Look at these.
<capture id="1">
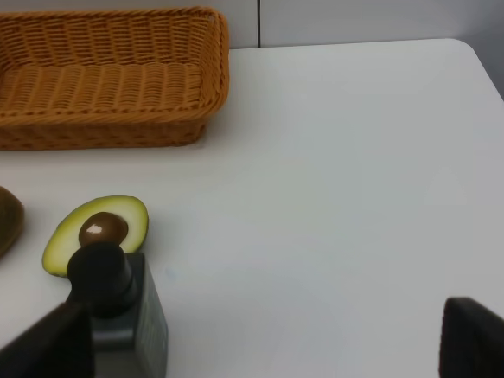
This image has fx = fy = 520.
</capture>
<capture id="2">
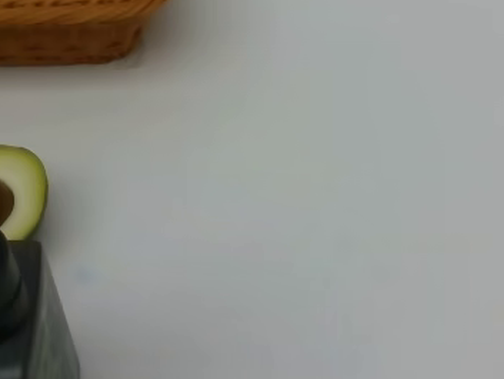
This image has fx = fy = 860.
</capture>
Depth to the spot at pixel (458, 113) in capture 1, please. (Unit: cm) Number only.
58.4
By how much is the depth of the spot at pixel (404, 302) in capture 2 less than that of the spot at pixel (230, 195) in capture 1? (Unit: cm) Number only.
7.0
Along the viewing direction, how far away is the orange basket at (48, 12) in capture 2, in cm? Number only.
47.3
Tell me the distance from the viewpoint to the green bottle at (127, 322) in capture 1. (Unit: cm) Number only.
30.3
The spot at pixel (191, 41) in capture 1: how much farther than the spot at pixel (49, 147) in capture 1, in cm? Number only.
9.0
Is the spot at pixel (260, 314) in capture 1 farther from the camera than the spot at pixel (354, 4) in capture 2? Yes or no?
No.
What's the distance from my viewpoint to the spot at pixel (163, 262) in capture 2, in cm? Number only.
45.0
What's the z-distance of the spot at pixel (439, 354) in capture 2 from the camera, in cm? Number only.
41.8
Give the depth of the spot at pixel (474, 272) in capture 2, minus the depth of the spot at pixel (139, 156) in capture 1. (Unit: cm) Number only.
-9.7
